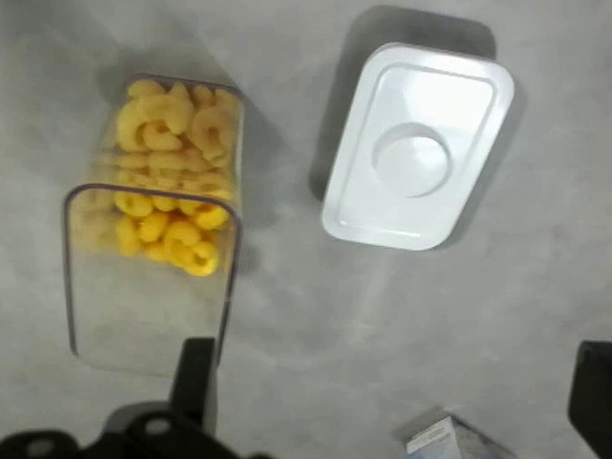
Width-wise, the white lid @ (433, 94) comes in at 0.108 m.
